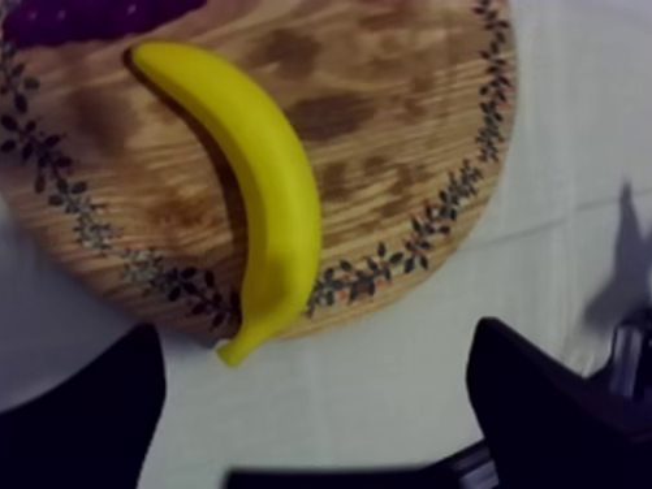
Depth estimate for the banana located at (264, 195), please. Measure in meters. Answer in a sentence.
The depth is 0.228 meters.

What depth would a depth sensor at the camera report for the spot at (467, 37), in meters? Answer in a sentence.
It's 0.309 meters away.

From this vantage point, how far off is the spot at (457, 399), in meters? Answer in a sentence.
It's roughly 0.338 meters from the lens.

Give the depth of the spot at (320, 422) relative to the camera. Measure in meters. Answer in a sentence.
The depth is 0.292 meters.

